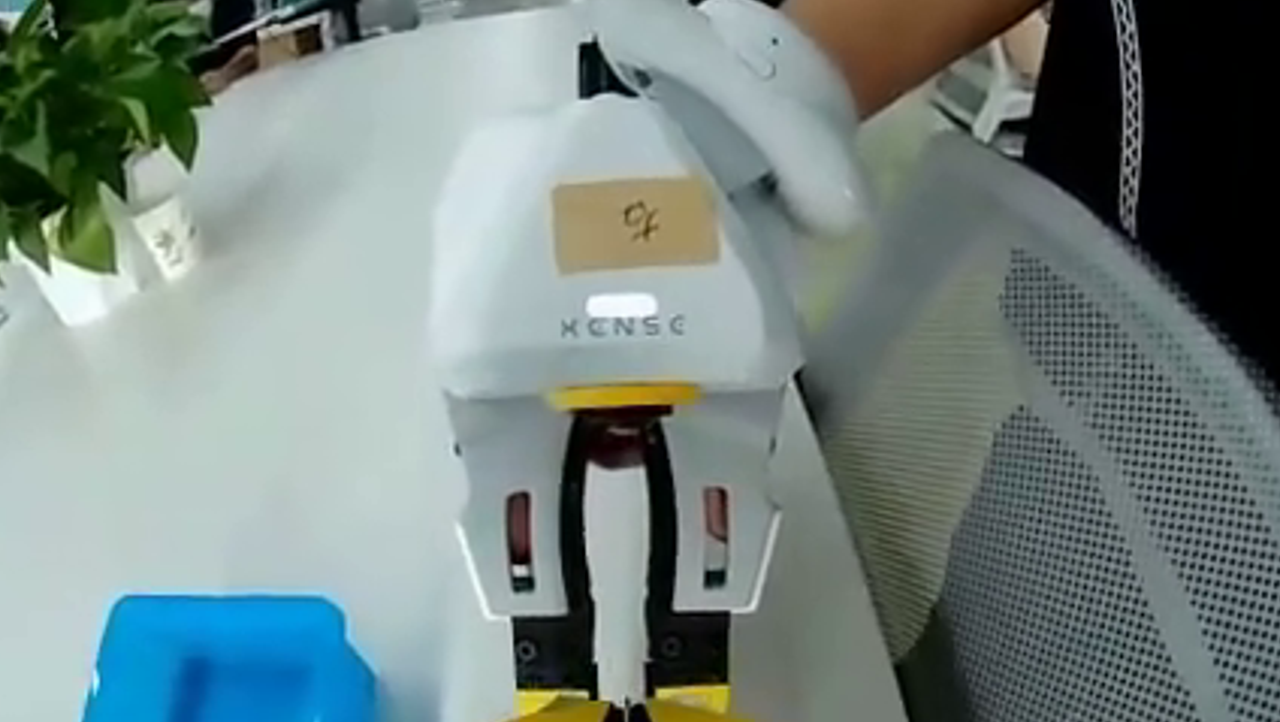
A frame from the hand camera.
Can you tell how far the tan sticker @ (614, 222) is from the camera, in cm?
approximately 9.5 cm
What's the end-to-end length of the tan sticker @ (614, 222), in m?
approximately 0.025 m
